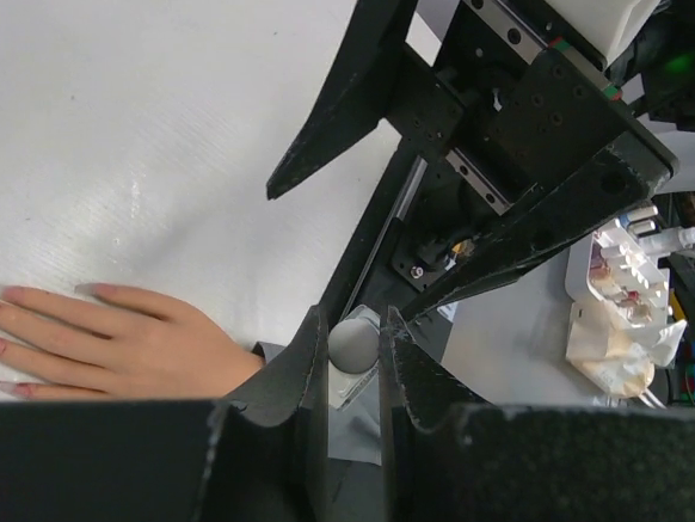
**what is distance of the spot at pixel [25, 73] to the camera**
33.6 centimetres.

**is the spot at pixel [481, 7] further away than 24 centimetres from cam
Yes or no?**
No.

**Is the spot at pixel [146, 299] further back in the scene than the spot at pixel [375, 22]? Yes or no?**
Yes.

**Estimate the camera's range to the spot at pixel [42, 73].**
34.2 centimetres.

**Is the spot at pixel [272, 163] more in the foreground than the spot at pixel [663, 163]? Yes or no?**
No.

